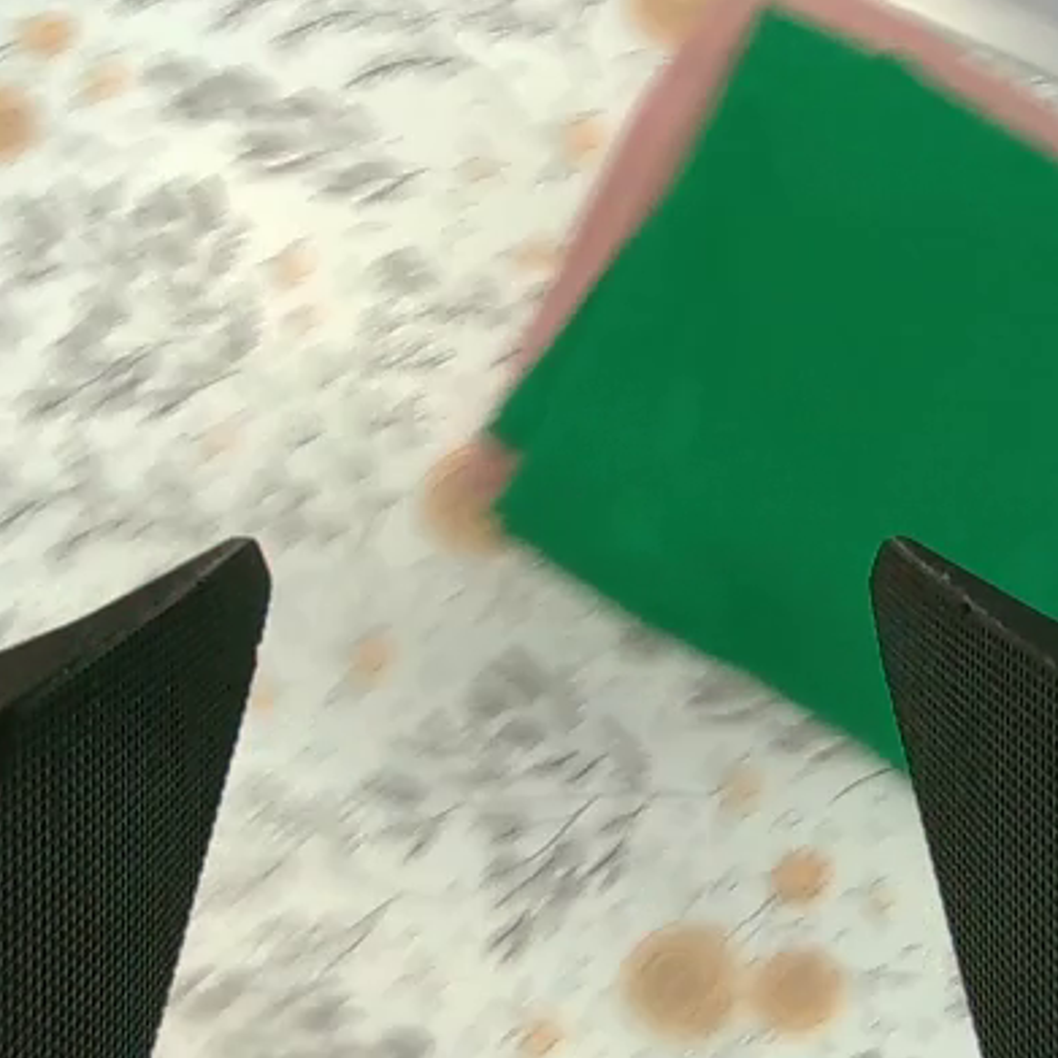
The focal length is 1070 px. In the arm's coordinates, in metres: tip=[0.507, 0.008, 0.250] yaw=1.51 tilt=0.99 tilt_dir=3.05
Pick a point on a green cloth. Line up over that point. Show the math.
Green cloth: pixel (880, 328)
Spot straight below the gripper: (547, 556)
Gap right in the image ~ 0.107 m
Gap up in the image ~ 0.074 m
Image right, in the arm's axes = (cos(yaw), sin(yaw)) = (cos(1.51), sin(1.51)) = (0.061, 0.998)
Image up, in the arm's axes = (-sin(yaw), cos(yaw)) = (-0.998, 0.061)
Move = gap right * image right + gap up * image up = 0.107 * (0.061, 0.998) + 0.074 * (-0.998, 0.061) = (-0.067, 0.111) m
New position = tip + move = (0.507, 0.008) + (-0.067, 0.111) = (0.440, 0.119) m
Distance to move = sqrt((-0.067)**2 + 0.111**2) = 0.130 m
Lined up before the move (within 0.02 m)? 0.130 >= 0.02, so no
